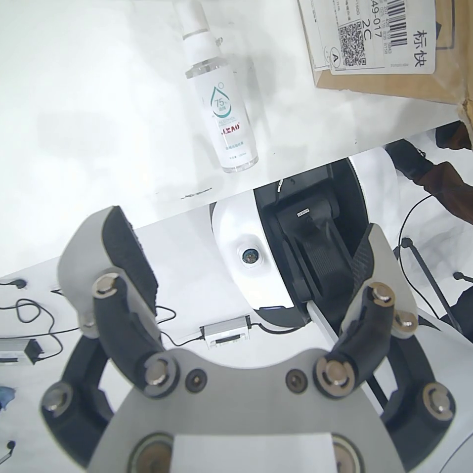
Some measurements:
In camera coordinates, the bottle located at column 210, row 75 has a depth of 0.186 meters.
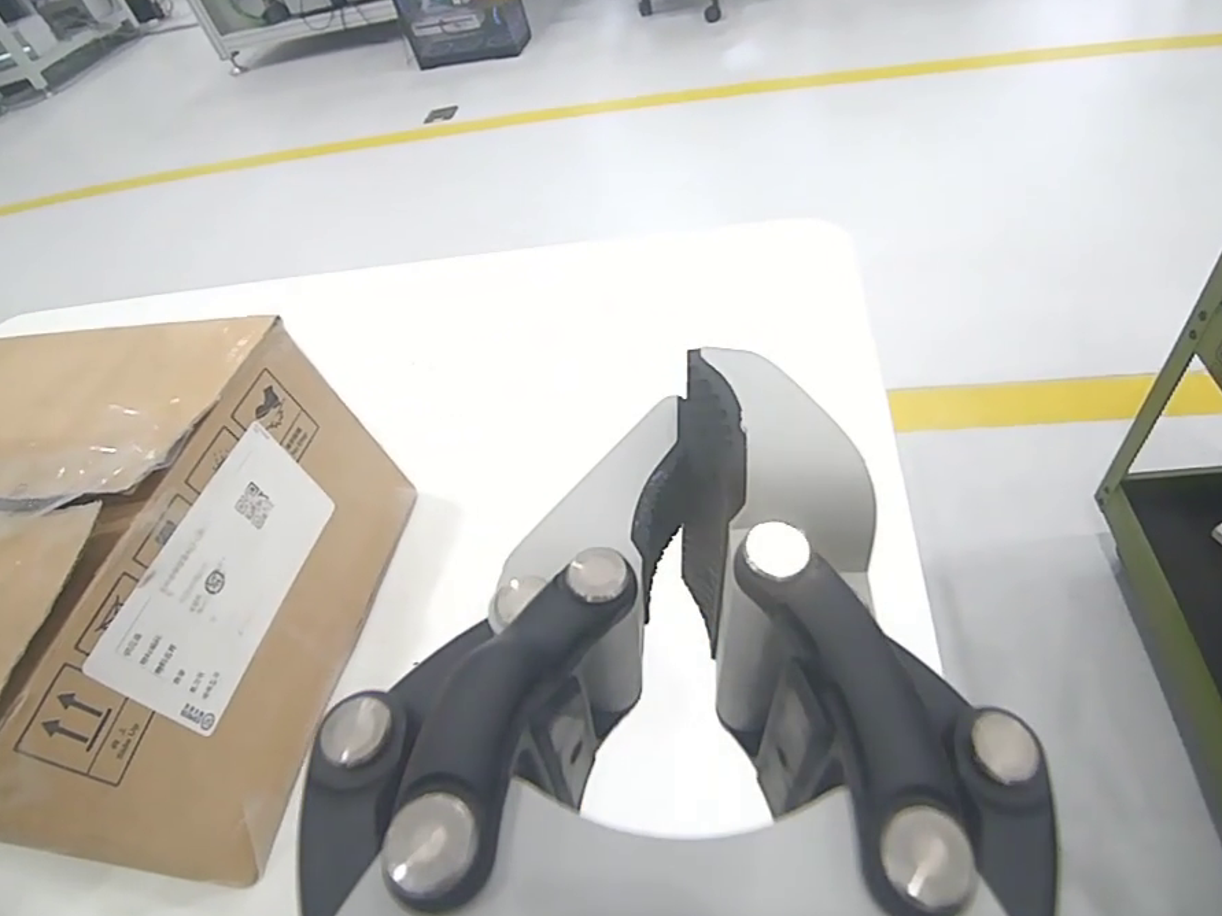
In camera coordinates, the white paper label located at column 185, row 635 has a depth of 0.281 meters.
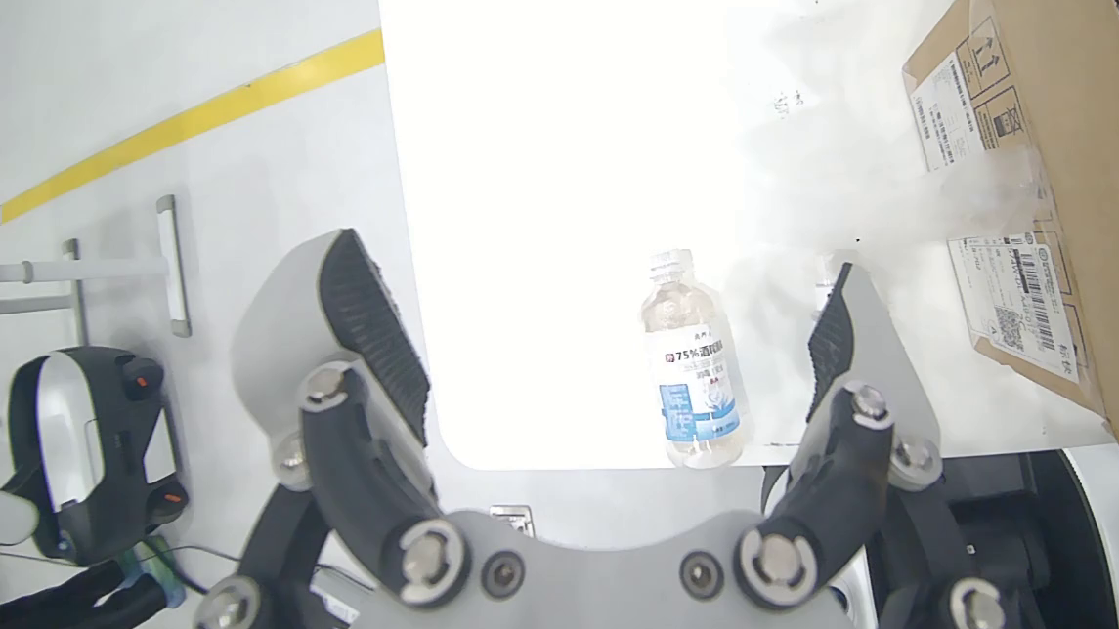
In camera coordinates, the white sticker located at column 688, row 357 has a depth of 0.371 meters.
